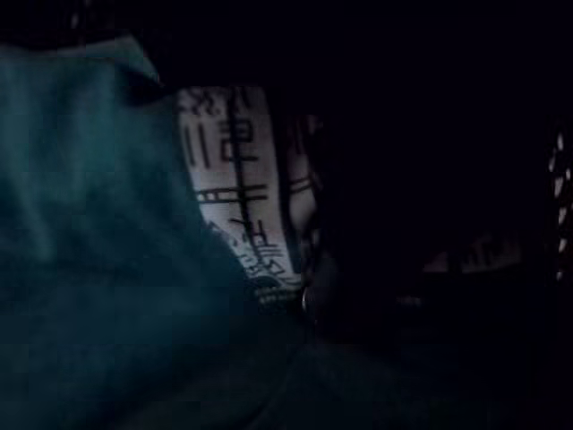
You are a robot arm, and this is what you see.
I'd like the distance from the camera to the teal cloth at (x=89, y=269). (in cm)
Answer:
7.4 centimetres
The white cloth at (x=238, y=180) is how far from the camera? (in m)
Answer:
0.059 metres
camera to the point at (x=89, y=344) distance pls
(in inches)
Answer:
2.7 inches
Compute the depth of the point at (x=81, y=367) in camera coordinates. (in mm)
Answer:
67 millimetres
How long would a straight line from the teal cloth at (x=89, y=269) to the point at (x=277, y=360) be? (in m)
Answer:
0.056 metres
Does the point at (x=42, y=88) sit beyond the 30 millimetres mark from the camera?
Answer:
Yes
